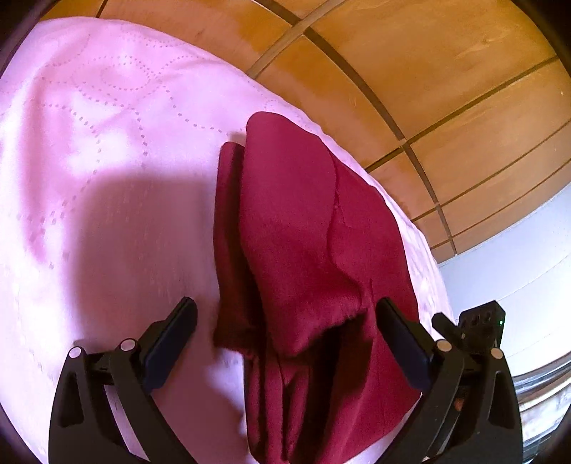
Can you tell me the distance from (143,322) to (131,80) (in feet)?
0.64

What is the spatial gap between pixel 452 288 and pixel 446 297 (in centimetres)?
46.1

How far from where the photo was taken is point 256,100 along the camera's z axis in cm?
25.0

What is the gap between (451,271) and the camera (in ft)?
3.79

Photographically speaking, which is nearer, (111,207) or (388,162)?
(111,207)

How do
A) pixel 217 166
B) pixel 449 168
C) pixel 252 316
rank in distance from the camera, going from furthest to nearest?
pixel 449 168, pixel 217 166, pixel 252 316

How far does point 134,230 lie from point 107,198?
2.5cm

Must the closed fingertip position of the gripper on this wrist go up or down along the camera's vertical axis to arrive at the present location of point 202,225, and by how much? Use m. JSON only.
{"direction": "up", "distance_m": 0.044}

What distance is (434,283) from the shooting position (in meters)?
0.66

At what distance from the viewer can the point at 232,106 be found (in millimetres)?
208

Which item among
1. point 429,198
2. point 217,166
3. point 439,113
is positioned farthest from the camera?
point 429,198

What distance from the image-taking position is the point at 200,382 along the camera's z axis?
89 millimetres

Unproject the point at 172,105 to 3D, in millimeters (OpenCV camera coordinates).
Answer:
(-97, -116, 146)

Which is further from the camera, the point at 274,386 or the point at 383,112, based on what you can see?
the point at 383,112

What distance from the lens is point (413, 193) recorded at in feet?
2.16

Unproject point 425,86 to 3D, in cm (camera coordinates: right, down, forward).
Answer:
(32.5, -35.6, 33.7)

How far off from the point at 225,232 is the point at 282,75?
0.39 meters

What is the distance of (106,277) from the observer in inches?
3.05

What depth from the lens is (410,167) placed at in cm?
56.4

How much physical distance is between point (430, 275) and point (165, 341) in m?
0.81

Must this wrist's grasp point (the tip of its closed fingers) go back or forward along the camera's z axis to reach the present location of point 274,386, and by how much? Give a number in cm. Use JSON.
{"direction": "back", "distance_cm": 2.9}

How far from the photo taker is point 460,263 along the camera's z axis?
3.656 feet

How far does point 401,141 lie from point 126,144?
597 millimetres

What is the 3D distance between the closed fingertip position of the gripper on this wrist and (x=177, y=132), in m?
0.14

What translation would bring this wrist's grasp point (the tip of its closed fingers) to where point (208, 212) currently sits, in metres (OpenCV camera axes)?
(-0.050, -0.053, 0.007)

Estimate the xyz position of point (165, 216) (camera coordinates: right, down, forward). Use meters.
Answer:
(-0.070, -0.014, 0.115)

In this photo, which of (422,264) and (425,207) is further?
(425,207)
